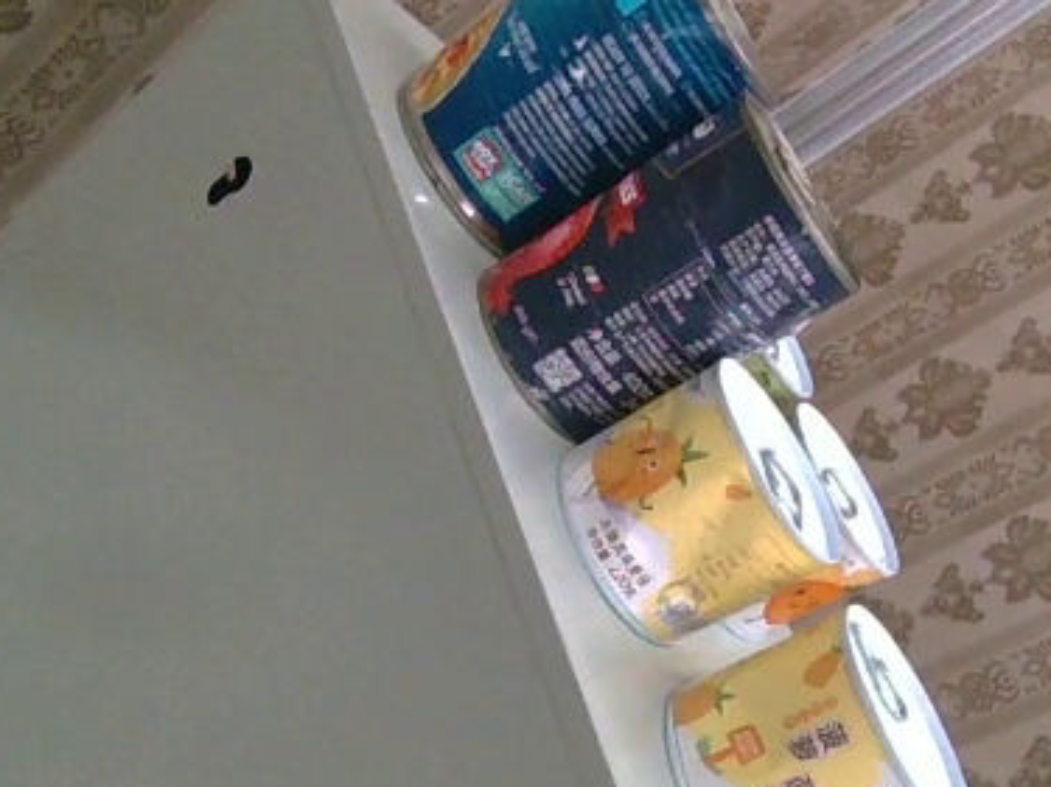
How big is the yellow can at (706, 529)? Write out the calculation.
True span ≈ 6.9 cm
Edges: (642, 410), (747, 605)
Span in the image = √((747 − 642)² + (605 − 410)²) = 221 px
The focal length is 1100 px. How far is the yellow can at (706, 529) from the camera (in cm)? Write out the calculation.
Depth = focal length × true span ÷ span in the image = 1100 × 6.9 ÷ 221 = 34.3 cm
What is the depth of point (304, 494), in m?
0.36
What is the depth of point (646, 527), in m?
0.33
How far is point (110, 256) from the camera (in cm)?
44.0
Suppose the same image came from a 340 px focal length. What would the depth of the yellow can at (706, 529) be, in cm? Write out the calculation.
Depth = focal length × true span ÷ span in the image = 340 × 6.9 ÷ 221 = 10.6 cm
